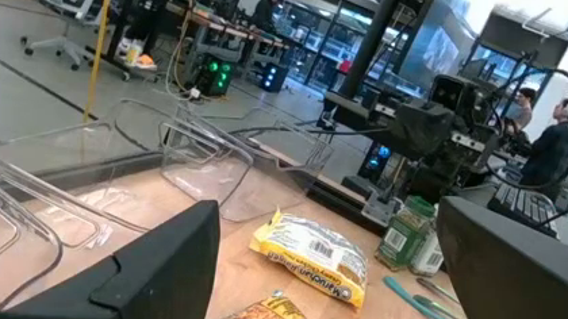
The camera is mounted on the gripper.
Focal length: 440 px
If I'm looking through this camera, how far away is pixel (87, 266)?
[A] 0.82 meters [B] 0.38 meters [C] 1.78 meters [D] 3.84 meters
B
How far from the camera would you say pixel (11, 277) is?
[A] 0.71 meters [B] 0.33 meters [C] 0.49 meters
B
Pick the nearer of pixel (41, 54) and pixel (160, 56).
[A] pixel (160, 56) [B] pixel (41, 54)
B
Range to pixel (548, 18)?
[A] 10.72 meters [B] 4.88 meters
B
